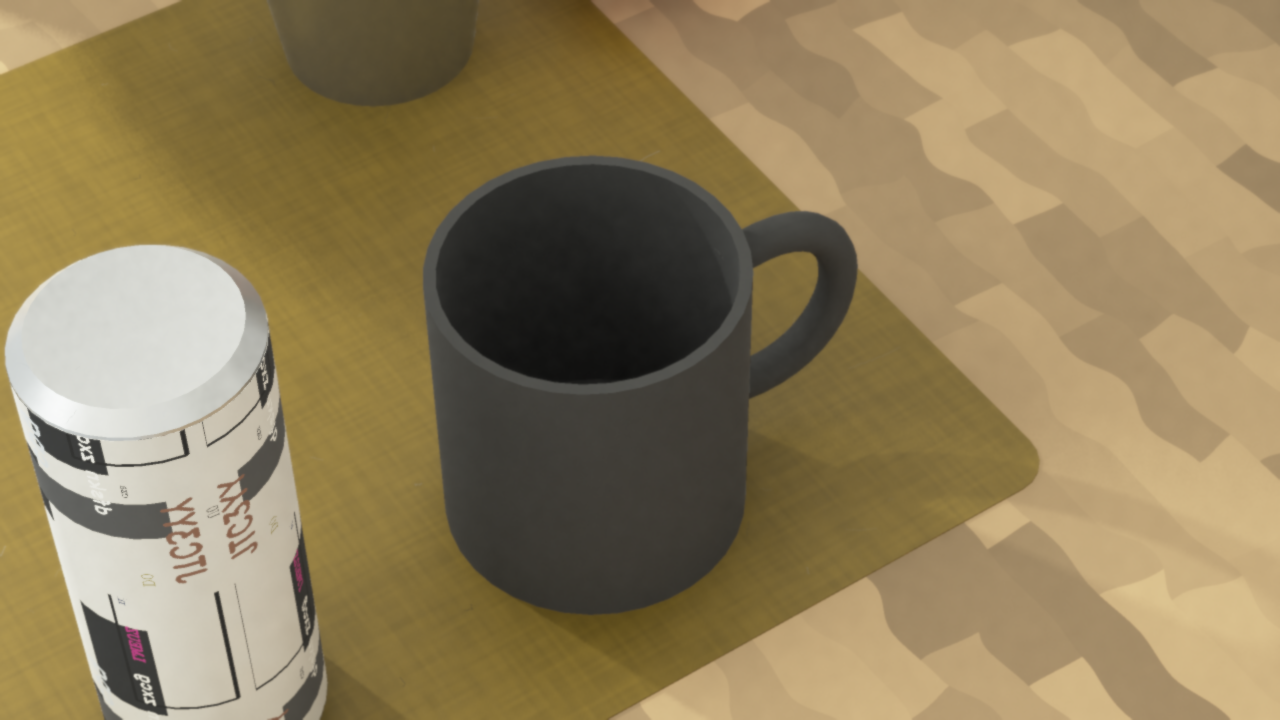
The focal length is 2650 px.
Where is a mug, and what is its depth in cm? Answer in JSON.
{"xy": [599, 313], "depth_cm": 67.9}
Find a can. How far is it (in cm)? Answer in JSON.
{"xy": [170, 486], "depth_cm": 53.3}
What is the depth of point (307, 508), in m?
0.674
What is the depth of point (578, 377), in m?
0.697
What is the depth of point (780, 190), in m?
0.750
